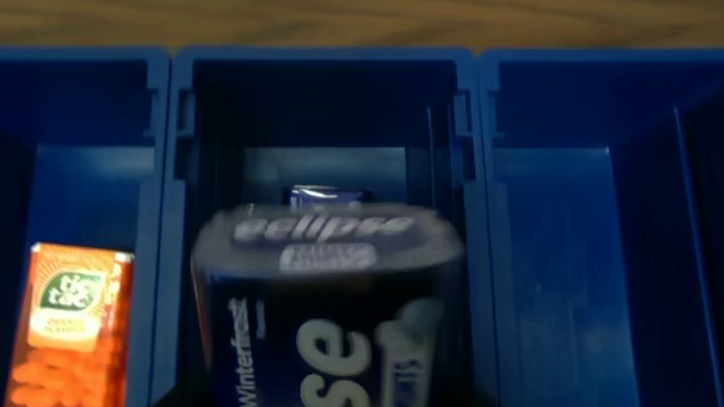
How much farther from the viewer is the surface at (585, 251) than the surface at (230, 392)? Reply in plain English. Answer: By about 159 mm.
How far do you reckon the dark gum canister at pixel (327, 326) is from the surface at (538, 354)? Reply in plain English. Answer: It's about 179 mm.
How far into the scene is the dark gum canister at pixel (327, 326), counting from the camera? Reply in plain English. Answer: About 64 mm from the camera.
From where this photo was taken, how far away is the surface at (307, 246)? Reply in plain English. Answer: About 67 mm.
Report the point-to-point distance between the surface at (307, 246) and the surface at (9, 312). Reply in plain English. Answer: About 189 mm.
